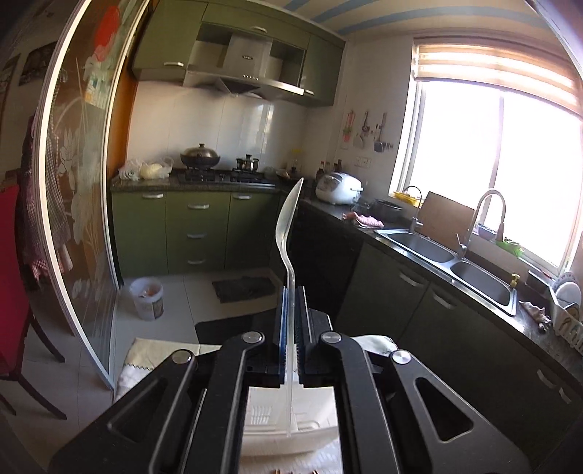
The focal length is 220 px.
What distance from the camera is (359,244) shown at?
1.089 m

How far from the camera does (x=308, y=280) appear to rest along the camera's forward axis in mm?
1487

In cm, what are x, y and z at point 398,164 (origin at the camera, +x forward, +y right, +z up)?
(146.3, 80.5, 55.2)

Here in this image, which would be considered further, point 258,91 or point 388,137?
point 258,91

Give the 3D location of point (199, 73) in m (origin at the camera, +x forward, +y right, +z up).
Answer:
(1.167, -0.631, 1.164)

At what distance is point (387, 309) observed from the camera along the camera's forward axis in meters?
0.942

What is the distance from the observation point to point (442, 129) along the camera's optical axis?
1.183 m

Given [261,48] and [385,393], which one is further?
[261,48]

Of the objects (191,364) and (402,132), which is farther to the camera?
(402,132)

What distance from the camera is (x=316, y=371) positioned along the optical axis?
0.223 feet

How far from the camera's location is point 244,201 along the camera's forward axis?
5.357ft

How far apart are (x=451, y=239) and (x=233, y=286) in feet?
5.290

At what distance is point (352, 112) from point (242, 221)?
1.351 meters

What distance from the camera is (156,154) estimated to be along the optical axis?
5.222ft

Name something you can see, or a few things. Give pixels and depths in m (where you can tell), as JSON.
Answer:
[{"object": "clear plastic spoon", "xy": [288, 226]}, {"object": "white bucket", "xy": [147, 297], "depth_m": 1.153}, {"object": "double sink", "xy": [447, 263], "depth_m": 0.862}]

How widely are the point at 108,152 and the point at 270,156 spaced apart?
1534 mm

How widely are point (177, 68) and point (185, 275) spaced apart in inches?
64.80

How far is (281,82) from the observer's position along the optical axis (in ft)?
4.705
